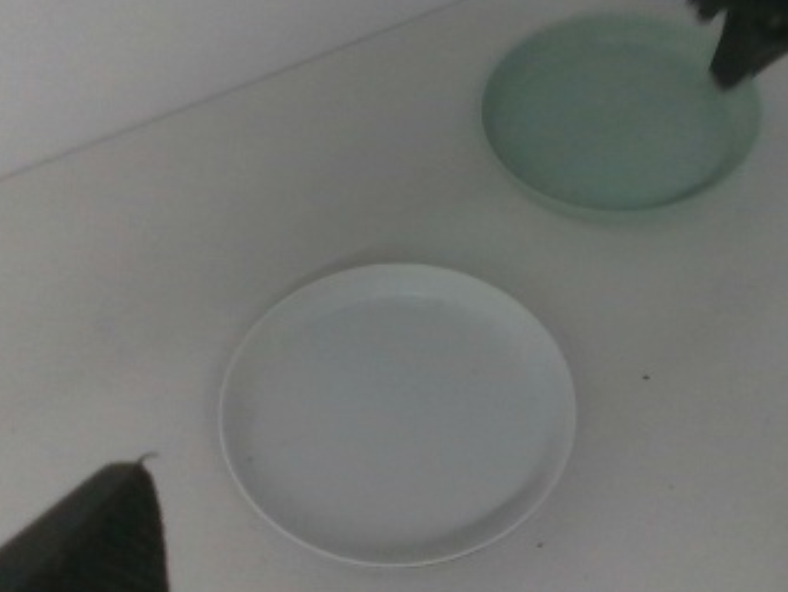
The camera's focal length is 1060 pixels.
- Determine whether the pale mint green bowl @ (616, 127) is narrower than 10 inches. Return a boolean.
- True
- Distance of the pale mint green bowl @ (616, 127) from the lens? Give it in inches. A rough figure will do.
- Approx. 28 inches
